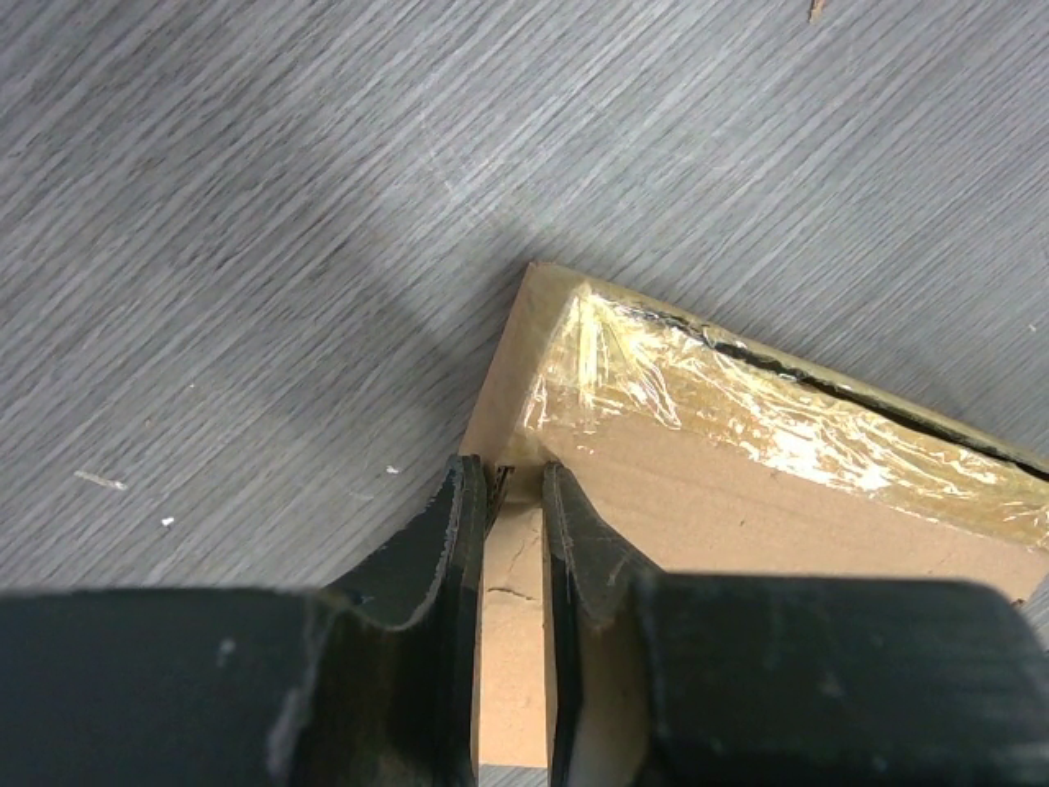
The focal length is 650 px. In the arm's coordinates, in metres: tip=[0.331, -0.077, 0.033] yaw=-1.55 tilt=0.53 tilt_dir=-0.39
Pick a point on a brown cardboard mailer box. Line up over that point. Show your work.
Brown cardboard mailer box: at (730, 454)
Spot straight below the gripper: (511, 475)
Error right in the image ≈ 0.054 m
Error up in the image ≈ 0.001 m
Image right, in the arm's axes = (cos(yaw), sin(yaw)) = (cos(-1.55), sin(-1.55)) = (0.021, -1.000)
Image up, in the arm's axes = (-sin(yaw), cos(yaw)) = (1.000, 0.021)
Move = error right · image right + error up · image up = 0.054 · (0.021, -1.000) + 0.001 · (1.000, 0.021) = (0.002, -0.054) m
New position = tip + move = (0.331, -0.077) + (0.002, -0.054) = (0.333, -0.131) m
Length of the move = √(0.002² + (-0.054)²) = 0.054 m
Lined up to begin with (within 0.02 m)? 0.054 ≥ 0.02, so no
